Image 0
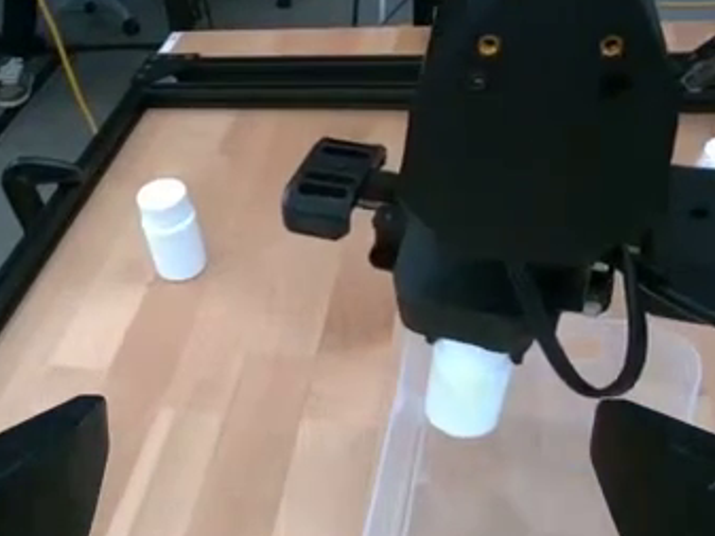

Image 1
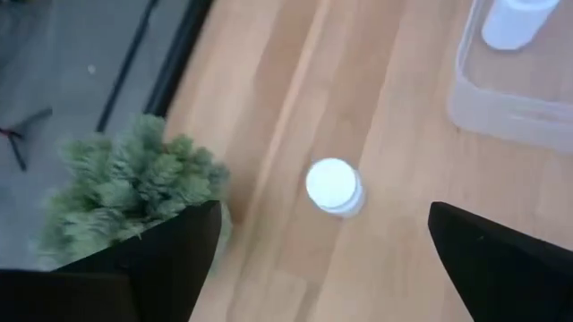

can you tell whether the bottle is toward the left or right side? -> right
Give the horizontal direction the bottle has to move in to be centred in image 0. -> right
